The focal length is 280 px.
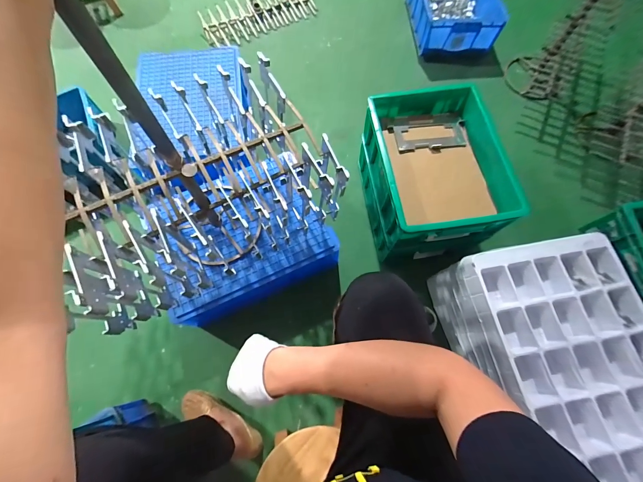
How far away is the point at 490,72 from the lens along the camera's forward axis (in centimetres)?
106.9

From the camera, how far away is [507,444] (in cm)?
25.6

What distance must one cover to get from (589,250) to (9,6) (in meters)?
0.91

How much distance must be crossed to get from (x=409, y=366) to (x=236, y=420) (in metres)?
0.57

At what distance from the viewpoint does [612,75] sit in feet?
3.00

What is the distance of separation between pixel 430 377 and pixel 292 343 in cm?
53.9

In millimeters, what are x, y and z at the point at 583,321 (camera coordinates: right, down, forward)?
(532, 164, 578)

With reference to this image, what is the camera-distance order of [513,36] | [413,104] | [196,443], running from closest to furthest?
[196,443] < [413,104] < [513,36]

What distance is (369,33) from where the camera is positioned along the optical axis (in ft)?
3.75

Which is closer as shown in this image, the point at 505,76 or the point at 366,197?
the point at 366,197

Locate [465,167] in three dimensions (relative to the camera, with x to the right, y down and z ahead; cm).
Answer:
(37.1, -18.9, 73.2)

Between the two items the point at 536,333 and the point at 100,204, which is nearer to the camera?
the point at 100,204

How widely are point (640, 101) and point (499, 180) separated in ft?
1.61

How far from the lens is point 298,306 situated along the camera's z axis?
97.9cm

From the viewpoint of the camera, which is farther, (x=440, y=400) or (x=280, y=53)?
(x=280, y=53)

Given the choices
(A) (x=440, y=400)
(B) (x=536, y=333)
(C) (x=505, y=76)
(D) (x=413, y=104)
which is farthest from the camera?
(C) (x=505, y=76)

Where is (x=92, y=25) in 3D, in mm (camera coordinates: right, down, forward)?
(-229, -215, 284)

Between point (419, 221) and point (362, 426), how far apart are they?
0.49m

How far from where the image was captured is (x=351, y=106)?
1.02 m

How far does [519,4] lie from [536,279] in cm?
132.6

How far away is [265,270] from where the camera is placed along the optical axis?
725 millimetres

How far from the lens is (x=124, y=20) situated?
1169 mm

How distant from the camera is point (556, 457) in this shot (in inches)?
9.50
